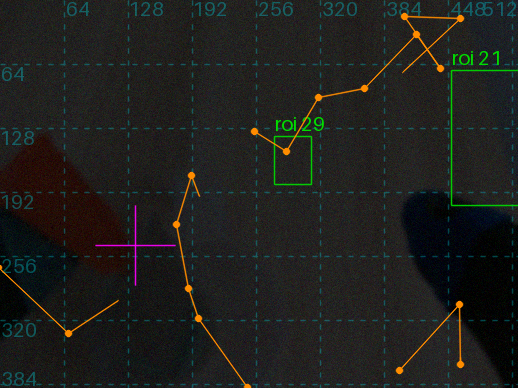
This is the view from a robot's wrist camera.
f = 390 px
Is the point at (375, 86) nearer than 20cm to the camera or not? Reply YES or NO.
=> NO.
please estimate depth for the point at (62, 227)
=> 9.1cm.
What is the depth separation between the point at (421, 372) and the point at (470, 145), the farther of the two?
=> 13.4cm.
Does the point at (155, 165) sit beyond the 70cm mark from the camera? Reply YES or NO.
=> NO.
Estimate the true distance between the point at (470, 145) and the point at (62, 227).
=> 47.1cm.
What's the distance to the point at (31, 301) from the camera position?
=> 9.5cm.
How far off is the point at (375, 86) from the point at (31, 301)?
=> 41.2cm.
